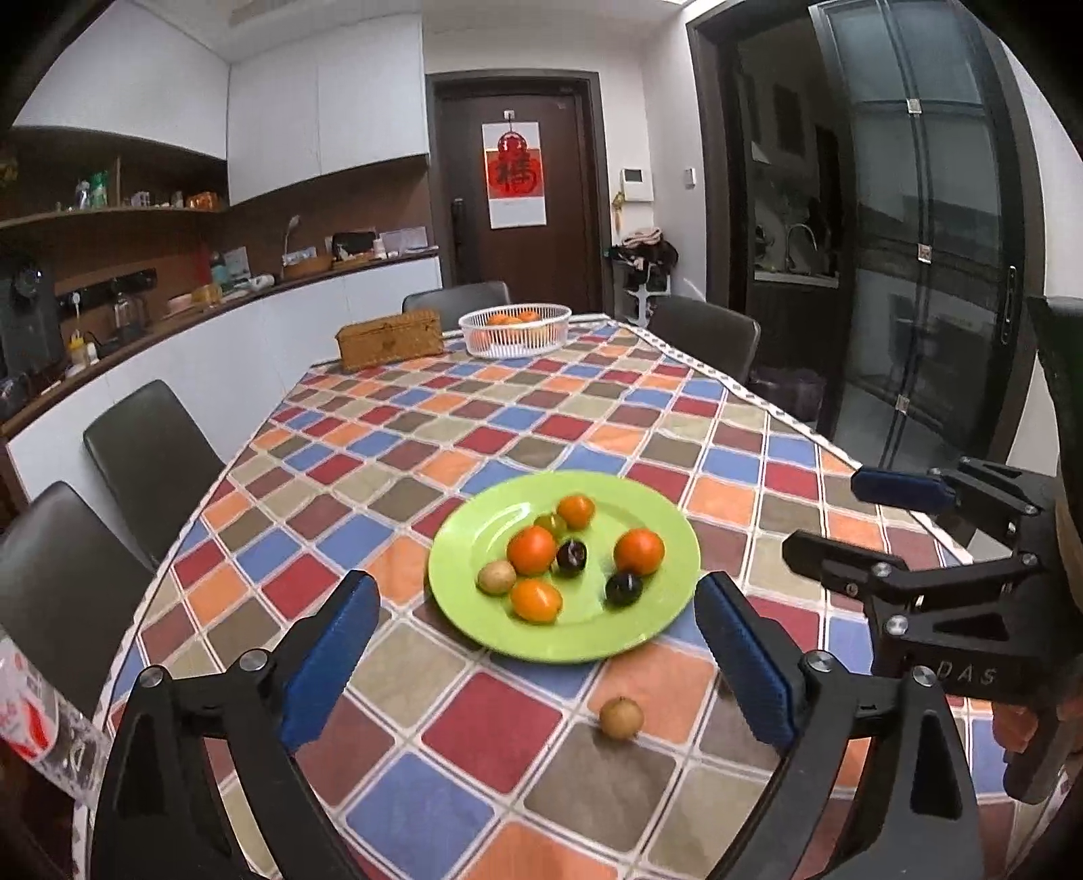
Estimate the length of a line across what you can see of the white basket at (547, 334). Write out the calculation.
Physical span ≈ 23.3 cm
Edge pixels: (463, 336), (568, 325)
Span in the image = sqrt((568 - 463)^2 + (336 - 325)^2) = 106 px
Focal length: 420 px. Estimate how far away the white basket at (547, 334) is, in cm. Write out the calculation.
Depth = focal length * physical span / span in the image = 420 * 23.3 / 106 = 92.3 cm
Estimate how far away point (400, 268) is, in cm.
174.5
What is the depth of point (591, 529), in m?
0.371
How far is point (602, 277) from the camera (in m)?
2.271
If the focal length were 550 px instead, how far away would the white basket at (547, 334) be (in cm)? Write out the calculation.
Depth = focal length * physical span / span in the image = 550 * 23.3 / 106 = 120.9 cm
